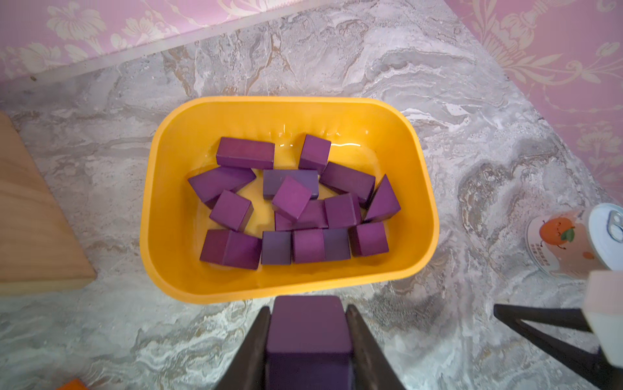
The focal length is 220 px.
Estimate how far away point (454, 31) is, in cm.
38.3
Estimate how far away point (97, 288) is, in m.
0.201
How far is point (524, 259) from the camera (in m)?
0.273
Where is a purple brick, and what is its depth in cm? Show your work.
Position in the image: (243, 153)
Opposite edges: (217, 150), (273, 156)
Size in the image = sqrt((273 - 217)^2 + (156 - 150)^2) = 56 px
Real size ≈ 5.9 cm
Distance = focal length * real size / size in the image = 220 * 5.9 / 56 = 23.2 cm
